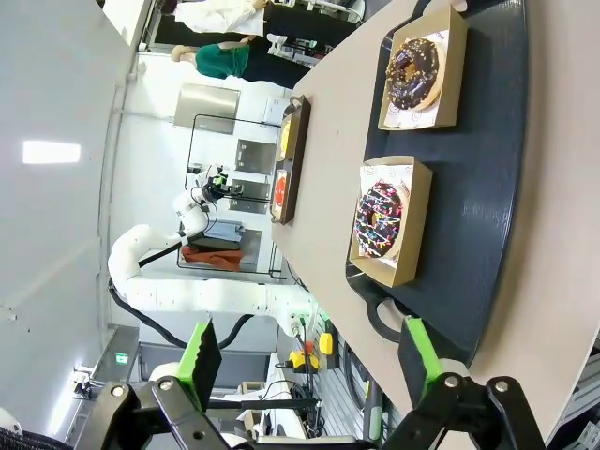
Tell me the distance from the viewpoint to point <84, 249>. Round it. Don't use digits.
Three hundred twenty-seven centimetres.
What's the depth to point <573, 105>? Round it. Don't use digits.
Nineteen centimetres.
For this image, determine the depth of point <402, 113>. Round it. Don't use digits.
Thirty-eight centimetres.
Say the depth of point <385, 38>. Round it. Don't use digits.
Forty-four centimetres.
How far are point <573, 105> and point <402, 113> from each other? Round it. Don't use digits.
Twenty-two centimetres.
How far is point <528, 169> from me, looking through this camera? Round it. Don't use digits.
Twenty-three centimetres.
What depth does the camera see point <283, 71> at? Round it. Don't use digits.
Two hundred seventy-eight centimetres.
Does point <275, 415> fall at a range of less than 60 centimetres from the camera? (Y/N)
N.
